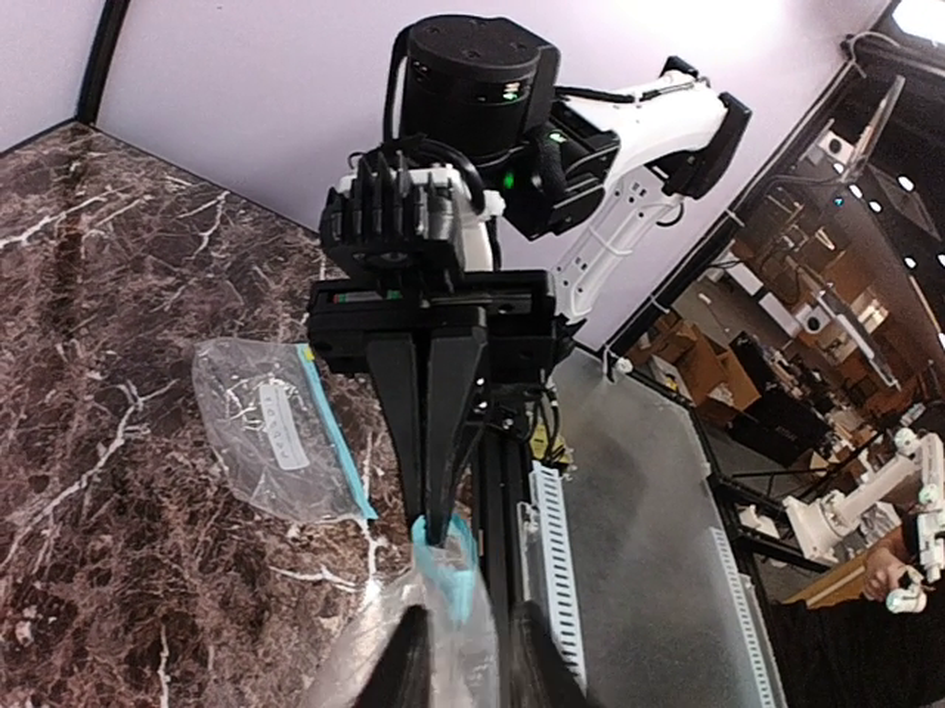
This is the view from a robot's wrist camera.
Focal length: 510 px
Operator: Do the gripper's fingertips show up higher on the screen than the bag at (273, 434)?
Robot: no
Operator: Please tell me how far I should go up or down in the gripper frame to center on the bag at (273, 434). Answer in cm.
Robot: down 14.8 cm
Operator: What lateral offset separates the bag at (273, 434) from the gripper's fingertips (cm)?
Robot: left 16.8 cm
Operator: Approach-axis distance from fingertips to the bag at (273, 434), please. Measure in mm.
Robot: 296 mm
